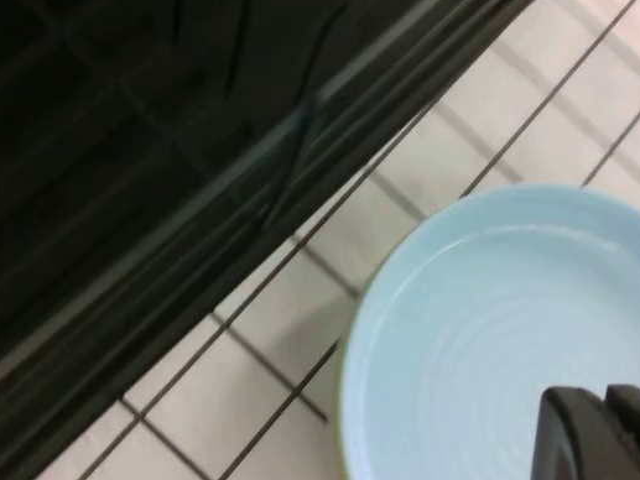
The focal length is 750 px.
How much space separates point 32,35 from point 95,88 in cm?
3.8

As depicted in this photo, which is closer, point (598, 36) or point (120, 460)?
point (120, 460)

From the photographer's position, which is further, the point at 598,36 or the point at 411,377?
the point at 598,36

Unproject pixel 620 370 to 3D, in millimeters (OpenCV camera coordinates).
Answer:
(136, 59, 344)

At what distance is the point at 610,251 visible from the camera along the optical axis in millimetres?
349

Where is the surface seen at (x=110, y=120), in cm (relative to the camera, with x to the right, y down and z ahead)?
(-9.3, -5.3, 33.8)

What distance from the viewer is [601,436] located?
9.6 cm

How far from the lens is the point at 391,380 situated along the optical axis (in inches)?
12.33

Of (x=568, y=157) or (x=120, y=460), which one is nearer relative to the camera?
(x=120, y=460)

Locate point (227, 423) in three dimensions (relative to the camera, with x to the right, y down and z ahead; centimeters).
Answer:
(-3.9, 7.7, 31.5)

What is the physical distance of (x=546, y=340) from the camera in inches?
13.44

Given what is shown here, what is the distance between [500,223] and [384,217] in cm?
5.6

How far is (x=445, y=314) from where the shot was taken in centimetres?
33.0

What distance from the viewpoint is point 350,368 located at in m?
0.29

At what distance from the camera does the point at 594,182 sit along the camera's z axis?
15.79 inches

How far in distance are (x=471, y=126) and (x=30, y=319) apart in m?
0.23

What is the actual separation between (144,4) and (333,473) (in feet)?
0.76

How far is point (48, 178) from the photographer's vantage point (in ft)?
1.06

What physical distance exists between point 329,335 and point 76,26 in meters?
0.18

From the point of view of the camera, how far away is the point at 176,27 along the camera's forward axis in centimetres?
36.1

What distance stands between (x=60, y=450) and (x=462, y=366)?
0.17 metres
